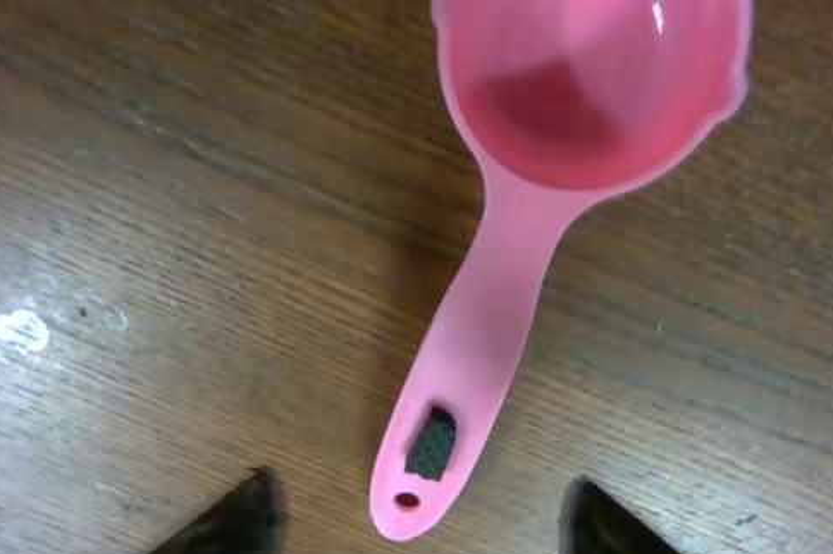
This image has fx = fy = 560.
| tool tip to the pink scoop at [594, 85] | 84 mm |
